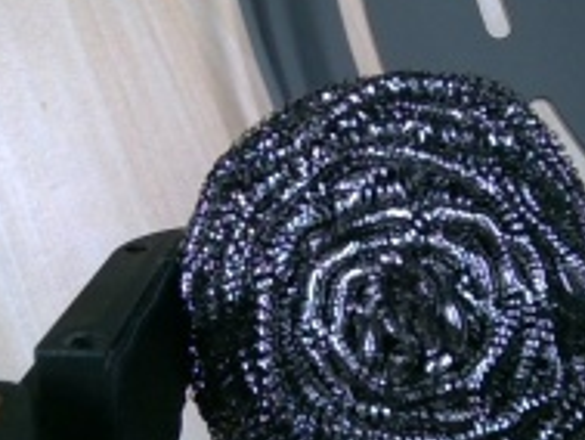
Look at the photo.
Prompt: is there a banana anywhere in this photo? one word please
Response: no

Prompt: Camera distance of pixel (286, 385)?
Response: about 73 millimeters

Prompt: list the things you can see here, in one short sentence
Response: a shiny metal scourer, a black gripper part, a dark grey slotted object and a pale wooden surface.

Prompt: Estimate depth: pixel (273, 147).
Response: about 75 millimeters

Prompt: Please report the distance between the lens and the round steel-wool scourer at (394, 305).
Response: about 70 millimeters

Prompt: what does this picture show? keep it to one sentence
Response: a close-up of a coiled, shiny metal scourer next to a black gripper part, with a light wood surface and a dark grey slotted object behind it.

